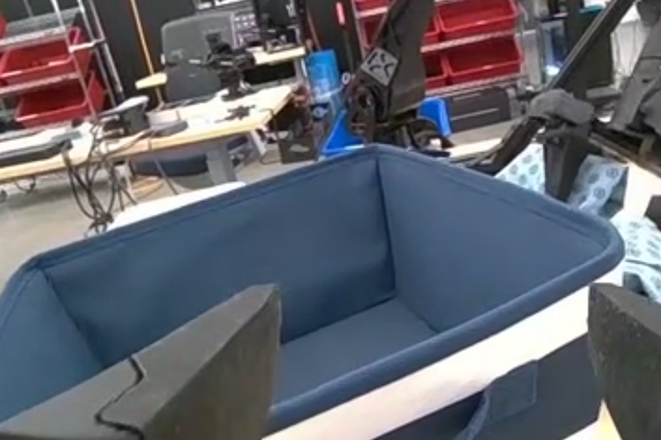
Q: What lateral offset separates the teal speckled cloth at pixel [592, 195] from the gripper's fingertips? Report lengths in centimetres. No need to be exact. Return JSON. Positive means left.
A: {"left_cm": -15}
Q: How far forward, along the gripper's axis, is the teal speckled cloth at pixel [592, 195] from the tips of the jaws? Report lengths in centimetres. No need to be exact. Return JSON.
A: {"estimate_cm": 36}
